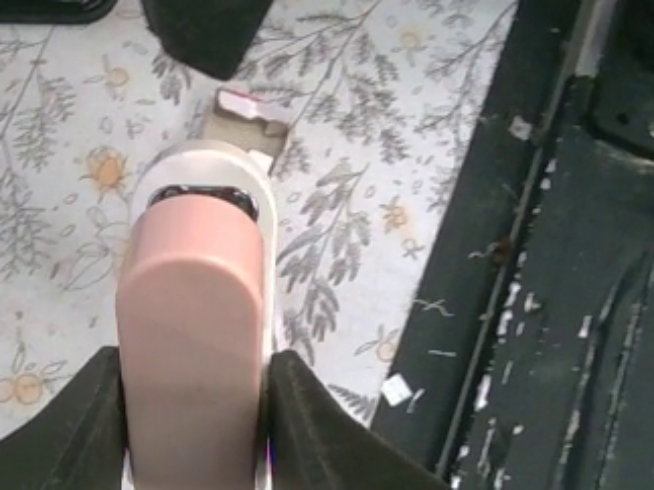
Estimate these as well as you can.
Guess how far pixel (462,466) is from the lens.
Options: 17.6 cm | 34.9 cm | 69.1 cm | 137.1 cm
34.9 cm
How much distance separates the camera from pixel (246,318)?
Options: 11.3 cm | 19.9 cm
11.3 cm
does the camera sit more than 80 cm from pixel (460,347)
Options: Yes | No
No
How far is pixel (75,215) from where the picture was taken?
Options: 34.2 cm | 18.0 cm
34.2 cm
Could you check which is nearer to the camera, pixel (320,428) or pixel (426,274)?
Options: pixel (426,274) | pixel (320,428)
pixel (320,428)
